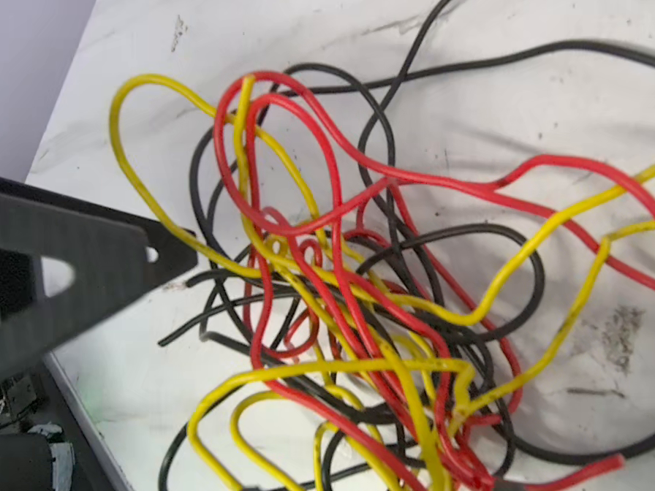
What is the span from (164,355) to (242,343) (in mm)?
66

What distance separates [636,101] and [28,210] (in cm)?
17.4

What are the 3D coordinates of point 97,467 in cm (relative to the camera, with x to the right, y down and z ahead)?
(-13.0, 11.9, 30.2)

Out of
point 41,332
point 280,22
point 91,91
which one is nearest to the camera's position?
point 41,332

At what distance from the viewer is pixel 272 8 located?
294mm

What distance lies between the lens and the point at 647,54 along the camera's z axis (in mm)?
152

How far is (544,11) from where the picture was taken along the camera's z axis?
0.589 feet

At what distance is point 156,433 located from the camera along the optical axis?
28.5 centimetres

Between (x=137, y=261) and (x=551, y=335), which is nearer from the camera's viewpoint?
(x=137, y=261)

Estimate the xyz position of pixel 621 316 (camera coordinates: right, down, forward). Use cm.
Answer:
(9.1, 2.1, 14.5)

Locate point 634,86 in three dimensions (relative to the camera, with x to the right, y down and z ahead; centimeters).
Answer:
(10.3, -5.0, 15.4)

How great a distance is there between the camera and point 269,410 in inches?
9.20

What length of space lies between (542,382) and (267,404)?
12.7cm

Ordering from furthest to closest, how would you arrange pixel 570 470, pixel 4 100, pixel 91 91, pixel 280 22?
pixel 4 100 → pixel 91 91 → pixel 280 22 → pixel 570 470

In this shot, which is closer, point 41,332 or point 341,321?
point 41,332

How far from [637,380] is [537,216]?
0.058m

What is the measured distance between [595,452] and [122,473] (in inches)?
10.18

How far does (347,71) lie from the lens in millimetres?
242

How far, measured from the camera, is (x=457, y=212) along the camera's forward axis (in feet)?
0.618

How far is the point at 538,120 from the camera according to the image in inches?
6.82

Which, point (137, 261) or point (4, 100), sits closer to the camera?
point (137, 261)

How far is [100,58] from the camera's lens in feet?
1.448

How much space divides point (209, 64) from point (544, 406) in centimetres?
27.6
